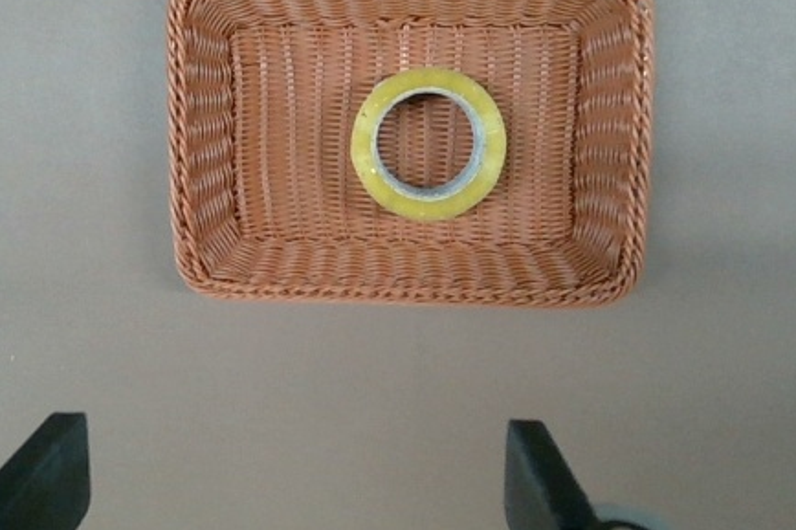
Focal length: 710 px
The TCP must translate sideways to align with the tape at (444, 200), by 8.6cm to the right.
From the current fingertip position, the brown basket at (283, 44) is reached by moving 3.8cm to the left, 14.1cm up and 41.5cm forward.
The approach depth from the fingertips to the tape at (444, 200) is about 37.3cm.
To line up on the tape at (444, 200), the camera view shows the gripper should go up.
